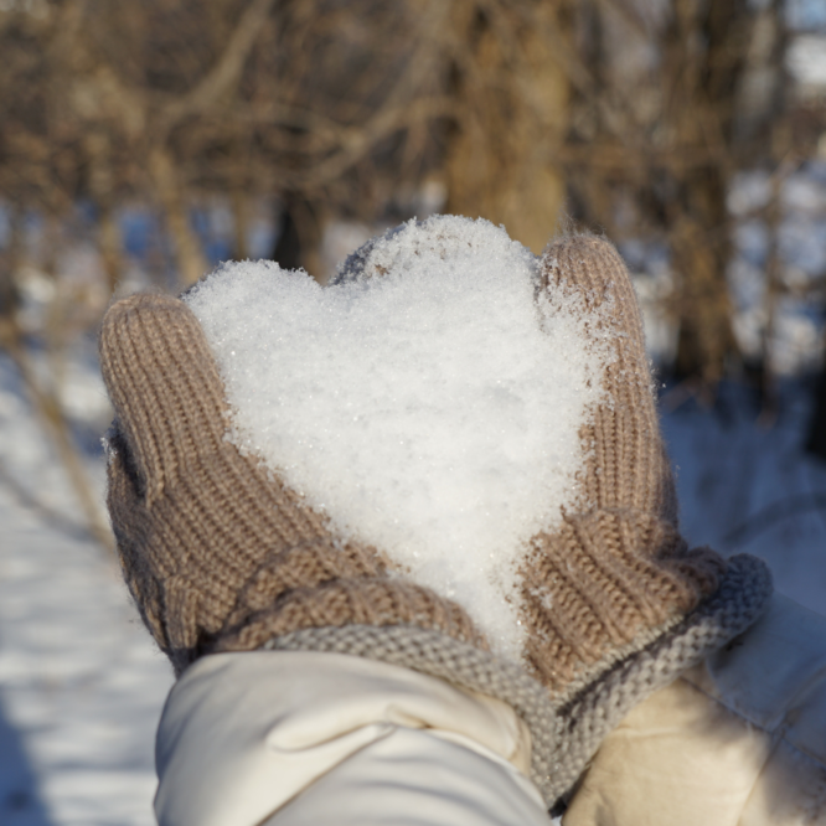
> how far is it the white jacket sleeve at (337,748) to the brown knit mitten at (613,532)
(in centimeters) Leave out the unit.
15.3
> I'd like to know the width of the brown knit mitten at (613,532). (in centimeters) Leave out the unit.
9.3
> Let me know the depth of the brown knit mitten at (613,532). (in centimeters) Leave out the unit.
45.0
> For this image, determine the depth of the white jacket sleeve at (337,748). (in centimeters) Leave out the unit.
35.5
